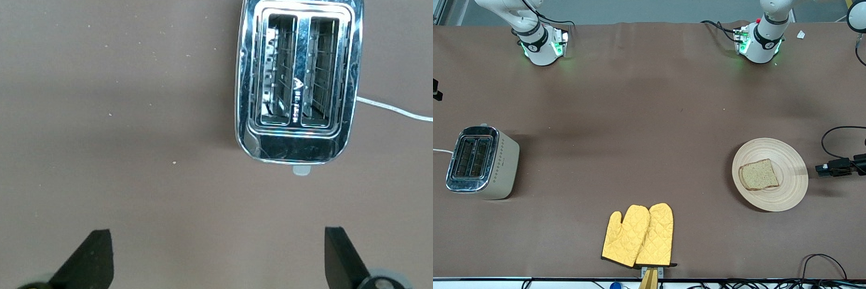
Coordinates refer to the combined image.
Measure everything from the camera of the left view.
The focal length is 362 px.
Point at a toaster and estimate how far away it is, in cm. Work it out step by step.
Pixel: (301, 90)
Endpoints: (236, 61), (359, 71)
Apparent span = √((359 - 236)² + (71 - 61)²) = 123 px
True span ≈ 15.5 cm
Distance = focal length × true span / apparent span = 362 × 15.5 / 123 = 45.6 cm
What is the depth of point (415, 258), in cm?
68.7
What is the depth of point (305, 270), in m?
0.690
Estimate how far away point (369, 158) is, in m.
0.653
